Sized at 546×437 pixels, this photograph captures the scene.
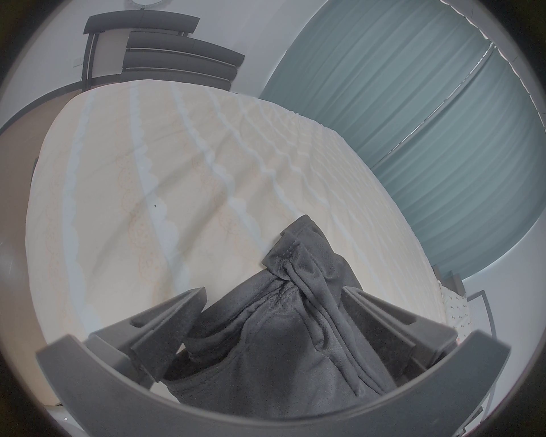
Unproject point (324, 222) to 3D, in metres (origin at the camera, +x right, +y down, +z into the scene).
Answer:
(0.078, 0.006, 0.218)

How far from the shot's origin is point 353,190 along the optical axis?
15.52 inches

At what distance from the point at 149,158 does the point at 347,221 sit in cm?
31.5

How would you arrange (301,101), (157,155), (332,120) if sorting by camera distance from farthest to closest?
(301,101), (332,120), (157,155)

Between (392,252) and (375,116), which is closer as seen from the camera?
(392,252)

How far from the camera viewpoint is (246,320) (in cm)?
9.2

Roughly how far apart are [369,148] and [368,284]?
142.6 cm

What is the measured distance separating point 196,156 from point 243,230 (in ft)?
0.35

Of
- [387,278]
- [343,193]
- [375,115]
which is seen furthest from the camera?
[375,115]

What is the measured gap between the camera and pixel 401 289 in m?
0.26

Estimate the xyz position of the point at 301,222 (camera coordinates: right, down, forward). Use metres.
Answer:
(0.034, 0.004, 0.172)

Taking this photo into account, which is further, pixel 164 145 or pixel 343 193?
pixel 343 193

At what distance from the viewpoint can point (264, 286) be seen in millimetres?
115

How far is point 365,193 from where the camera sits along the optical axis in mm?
468

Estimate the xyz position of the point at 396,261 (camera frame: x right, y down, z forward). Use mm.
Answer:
(345, 118, 327)

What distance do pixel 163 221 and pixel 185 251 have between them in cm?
3.0

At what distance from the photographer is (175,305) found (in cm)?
6.1

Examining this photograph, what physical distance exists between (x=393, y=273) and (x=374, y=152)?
1.30 meters

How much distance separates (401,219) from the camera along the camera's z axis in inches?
27.95

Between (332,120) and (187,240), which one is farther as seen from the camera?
(332,120)

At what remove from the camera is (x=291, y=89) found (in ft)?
4.66

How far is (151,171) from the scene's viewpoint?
4.50 inches

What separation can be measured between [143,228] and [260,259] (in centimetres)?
10.1
